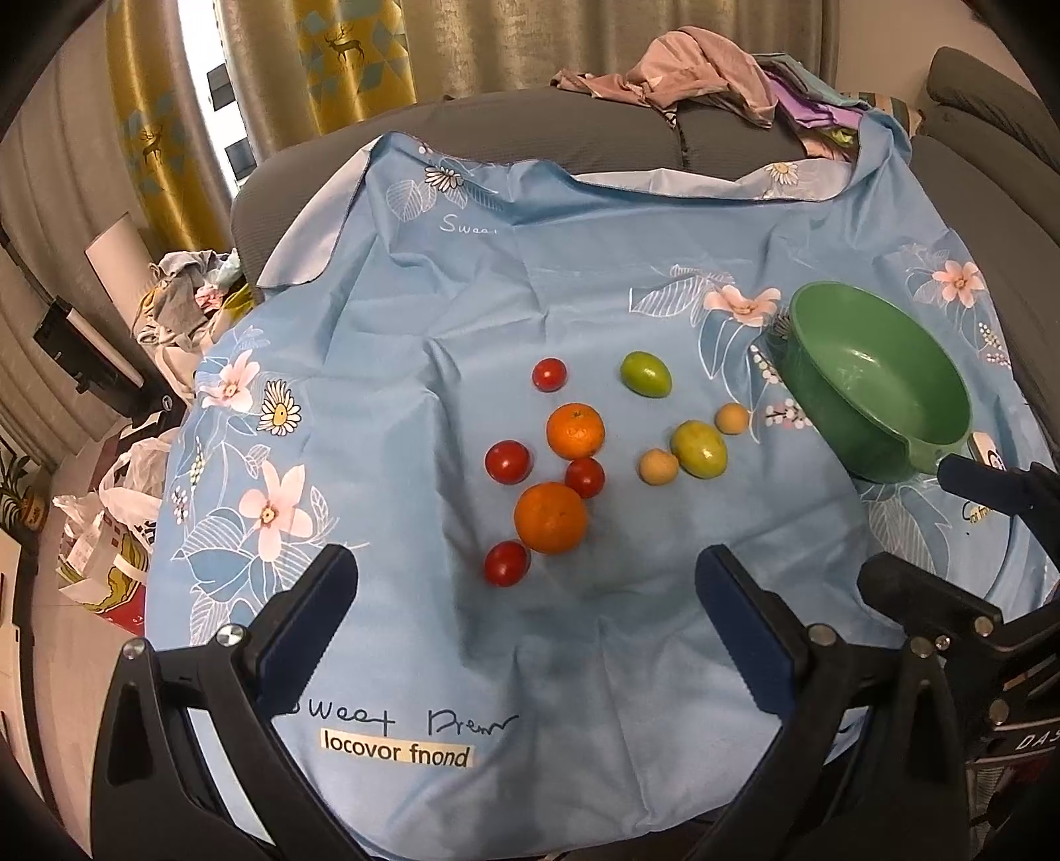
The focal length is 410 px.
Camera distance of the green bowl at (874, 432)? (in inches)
8.0 inches
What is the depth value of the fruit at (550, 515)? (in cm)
23.9 centimeters
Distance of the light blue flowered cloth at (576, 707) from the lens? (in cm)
17.9 centimeters
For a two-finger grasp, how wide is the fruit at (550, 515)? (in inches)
1.8 inches
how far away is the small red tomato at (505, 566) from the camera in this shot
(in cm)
23.6 centimeters
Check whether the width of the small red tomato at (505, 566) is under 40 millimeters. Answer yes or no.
Yes
